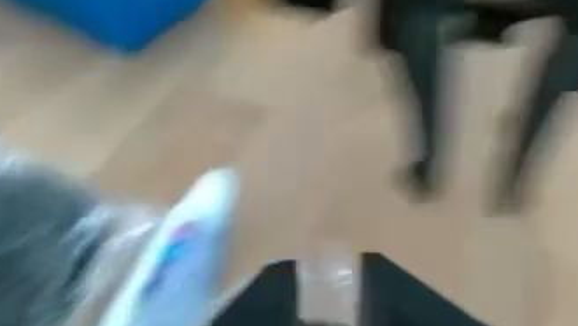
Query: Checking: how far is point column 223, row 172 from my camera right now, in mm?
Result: It's about 263 mm away.
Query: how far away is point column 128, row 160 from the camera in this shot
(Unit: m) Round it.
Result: Close to 0.26 m.
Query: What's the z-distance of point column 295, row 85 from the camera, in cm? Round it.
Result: That's 32 cm.
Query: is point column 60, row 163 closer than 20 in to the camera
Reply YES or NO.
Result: YES
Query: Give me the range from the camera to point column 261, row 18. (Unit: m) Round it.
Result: The depth is 0.37 m.
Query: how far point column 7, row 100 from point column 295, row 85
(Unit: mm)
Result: Close to 150 mm.
